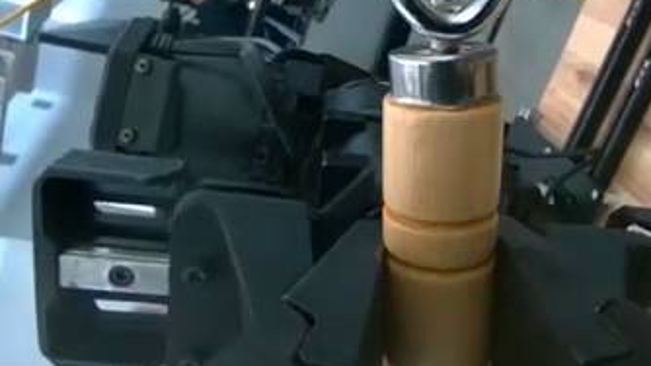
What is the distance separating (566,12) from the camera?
222.6 centimetres

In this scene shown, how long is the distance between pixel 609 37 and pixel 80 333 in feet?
2.193

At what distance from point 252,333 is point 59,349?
0.408 ft

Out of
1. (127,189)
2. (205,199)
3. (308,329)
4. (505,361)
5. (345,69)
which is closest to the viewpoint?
(308,329)

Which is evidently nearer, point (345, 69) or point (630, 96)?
point (345, 69)

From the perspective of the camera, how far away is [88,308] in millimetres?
173

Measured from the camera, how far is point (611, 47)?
65.1cm

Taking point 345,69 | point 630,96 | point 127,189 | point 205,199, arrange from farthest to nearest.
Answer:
point 630,96
point 345,69
point 127,189
point 205,199

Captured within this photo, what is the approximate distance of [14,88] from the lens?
230.89 inches

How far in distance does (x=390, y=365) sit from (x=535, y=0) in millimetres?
2626

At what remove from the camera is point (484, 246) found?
9.1 centimetres

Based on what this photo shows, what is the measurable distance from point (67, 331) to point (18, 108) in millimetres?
6377

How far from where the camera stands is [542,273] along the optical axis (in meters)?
0.081

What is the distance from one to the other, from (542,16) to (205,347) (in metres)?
2.496

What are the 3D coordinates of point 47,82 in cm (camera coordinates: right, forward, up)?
(-255.2, 596.0, 93.9)

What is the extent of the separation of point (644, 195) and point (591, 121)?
0.351ft

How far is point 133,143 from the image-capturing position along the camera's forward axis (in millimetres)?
226

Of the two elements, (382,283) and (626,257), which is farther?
(626,257)

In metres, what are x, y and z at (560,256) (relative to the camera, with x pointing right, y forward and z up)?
(0.033, 0.087, -0.010)

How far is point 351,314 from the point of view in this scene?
0.234 feet

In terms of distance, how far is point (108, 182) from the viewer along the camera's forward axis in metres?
0.169

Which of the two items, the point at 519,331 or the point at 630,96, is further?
the point at 630,96

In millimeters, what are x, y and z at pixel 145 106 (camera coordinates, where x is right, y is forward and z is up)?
(-63, 227, 28)
